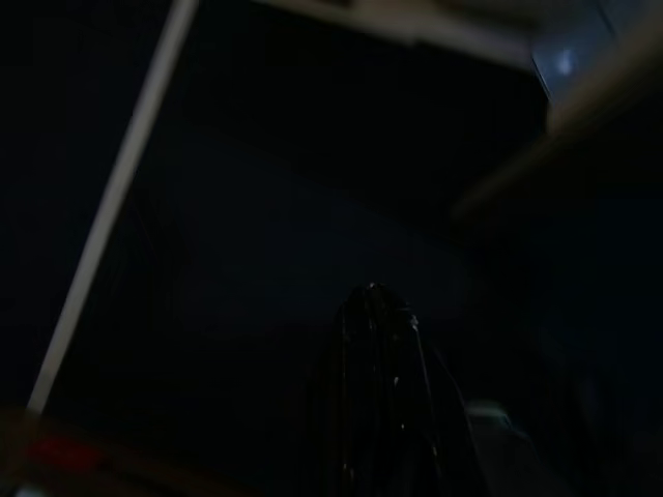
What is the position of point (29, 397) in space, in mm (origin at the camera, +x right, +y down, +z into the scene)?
(-490, 247, 677)

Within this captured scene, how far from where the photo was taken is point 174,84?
0.723 m

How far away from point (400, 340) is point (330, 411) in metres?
0.019

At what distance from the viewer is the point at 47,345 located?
0.685 m

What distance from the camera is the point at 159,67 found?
2.383ft

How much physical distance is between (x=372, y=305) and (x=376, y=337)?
0.010 meters

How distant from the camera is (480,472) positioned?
0.214 feet

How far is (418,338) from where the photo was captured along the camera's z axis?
8.4 centimetres

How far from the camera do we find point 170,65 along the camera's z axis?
72.7 centimetres

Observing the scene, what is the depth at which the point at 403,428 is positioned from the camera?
0.228 ft

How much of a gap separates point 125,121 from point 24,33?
0.307m

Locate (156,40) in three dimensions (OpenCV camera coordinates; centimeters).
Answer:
(-31.0, -35.4, 73.6)

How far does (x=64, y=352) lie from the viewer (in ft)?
2.248

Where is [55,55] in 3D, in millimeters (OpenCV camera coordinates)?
(-516, -348, 782)

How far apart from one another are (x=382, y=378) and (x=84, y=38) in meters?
0.927

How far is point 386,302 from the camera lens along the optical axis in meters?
0.094

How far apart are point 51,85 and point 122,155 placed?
22.3cm
